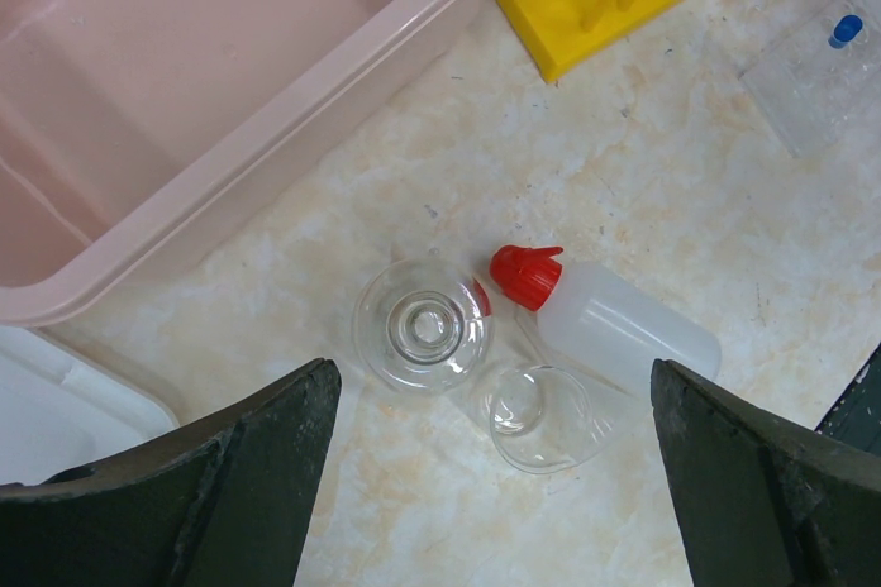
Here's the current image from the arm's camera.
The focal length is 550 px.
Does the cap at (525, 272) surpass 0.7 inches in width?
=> Yep
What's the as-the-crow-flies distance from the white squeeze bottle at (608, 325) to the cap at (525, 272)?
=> 2.3 inches
